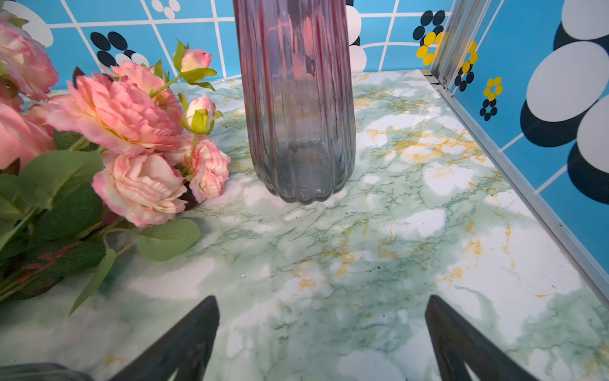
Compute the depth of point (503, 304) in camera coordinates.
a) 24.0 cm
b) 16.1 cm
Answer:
b
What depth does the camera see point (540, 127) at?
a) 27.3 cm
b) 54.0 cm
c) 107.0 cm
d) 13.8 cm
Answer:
a
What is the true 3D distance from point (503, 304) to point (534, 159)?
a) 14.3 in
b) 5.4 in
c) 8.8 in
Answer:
c
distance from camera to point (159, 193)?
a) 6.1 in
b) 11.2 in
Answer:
a
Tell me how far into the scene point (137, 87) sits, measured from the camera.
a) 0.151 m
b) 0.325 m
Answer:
a
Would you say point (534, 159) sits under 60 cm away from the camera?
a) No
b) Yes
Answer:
b
